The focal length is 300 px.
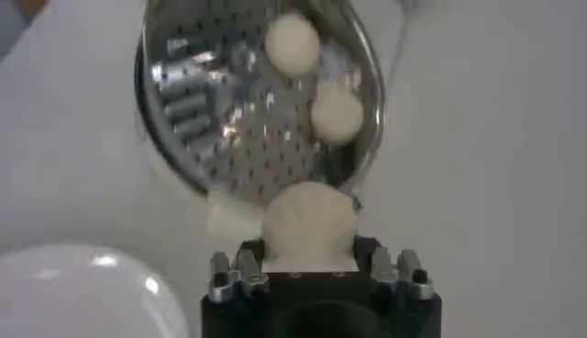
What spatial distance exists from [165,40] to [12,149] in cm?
23.9

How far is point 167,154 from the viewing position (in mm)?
308

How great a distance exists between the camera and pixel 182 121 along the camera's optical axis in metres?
0.33

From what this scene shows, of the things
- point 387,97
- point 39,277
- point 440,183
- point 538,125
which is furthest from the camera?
point 387,97

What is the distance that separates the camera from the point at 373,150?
1.238 ft

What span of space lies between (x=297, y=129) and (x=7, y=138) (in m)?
0.36

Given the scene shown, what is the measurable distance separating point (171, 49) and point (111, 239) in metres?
0.26

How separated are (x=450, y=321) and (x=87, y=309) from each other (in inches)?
18.04

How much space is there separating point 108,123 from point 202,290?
0.28 metres

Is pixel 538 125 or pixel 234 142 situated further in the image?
pixel 538 125

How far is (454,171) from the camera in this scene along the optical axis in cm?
48.1

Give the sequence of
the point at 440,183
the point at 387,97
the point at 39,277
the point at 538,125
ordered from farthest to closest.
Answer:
1. the point at 387,97
2. the point at 440,183
3. the point at 538,125
4. the point at 39,277

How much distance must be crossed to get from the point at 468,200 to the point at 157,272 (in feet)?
1.51

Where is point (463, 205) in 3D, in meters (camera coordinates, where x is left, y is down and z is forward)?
(-0.246, 0.047, 0.436)

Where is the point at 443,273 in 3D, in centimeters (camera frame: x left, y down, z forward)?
(-20.3, 13.7, 40.8)

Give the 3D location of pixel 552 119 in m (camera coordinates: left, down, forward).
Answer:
(-0.344, -0.071, 0.395)

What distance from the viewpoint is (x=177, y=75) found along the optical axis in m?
0.33

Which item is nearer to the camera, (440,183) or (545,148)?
(545,148)

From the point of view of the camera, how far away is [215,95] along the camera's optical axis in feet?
1.15

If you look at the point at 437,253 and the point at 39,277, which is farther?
the point at 437,253

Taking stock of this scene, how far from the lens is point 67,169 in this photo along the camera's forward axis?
38.9 centimetres

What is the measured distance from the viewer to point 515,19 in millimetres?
524

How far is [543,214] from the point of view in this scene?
0.35 meters
